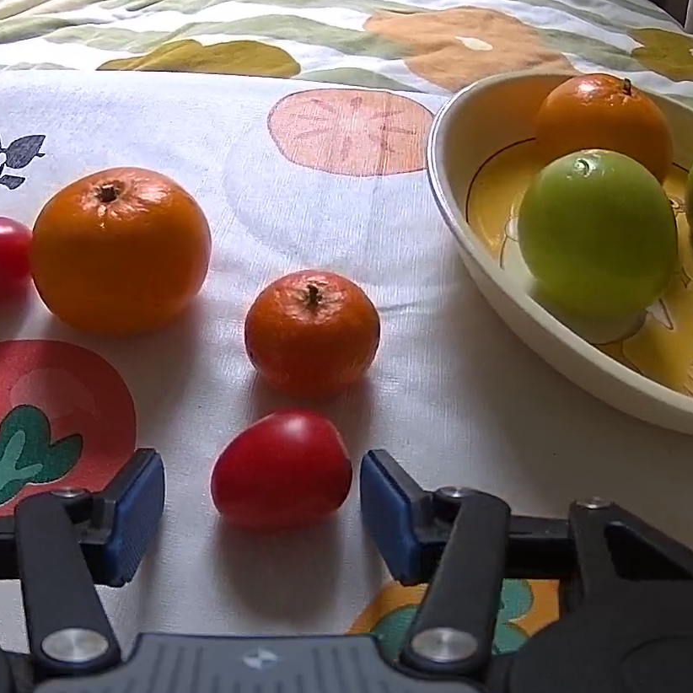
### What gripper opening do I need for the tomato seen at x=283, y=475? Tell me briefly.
My estimate is 3.5 centimeters.

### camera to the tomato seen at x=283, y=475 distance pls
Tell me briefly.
The camera is 14.7 centimeters from the tomato seen at x=283, y=475.

